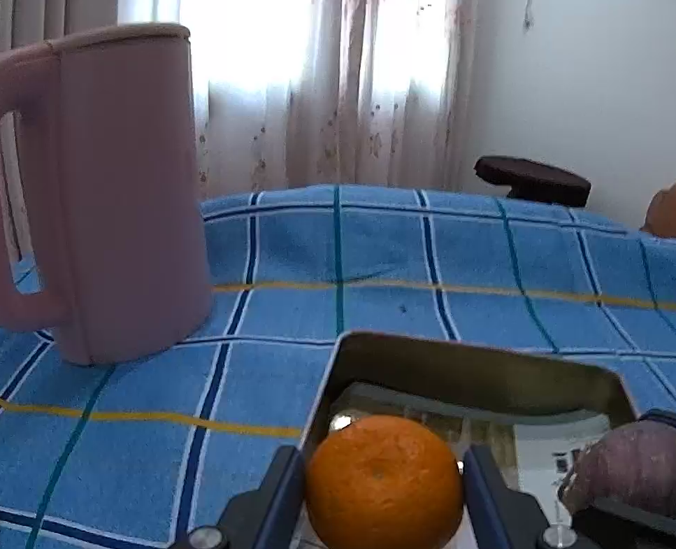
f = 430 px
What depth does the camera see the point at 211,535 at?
2.8in
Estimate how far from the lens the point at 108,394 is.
9.0in
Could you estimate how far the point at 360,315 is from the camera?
12.3in
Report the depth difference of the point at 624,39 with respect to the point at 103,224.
60.3in
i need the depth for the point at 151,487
6.6in
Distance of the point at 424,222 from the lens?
14.7in
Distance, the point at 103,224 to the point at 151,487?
6.0in
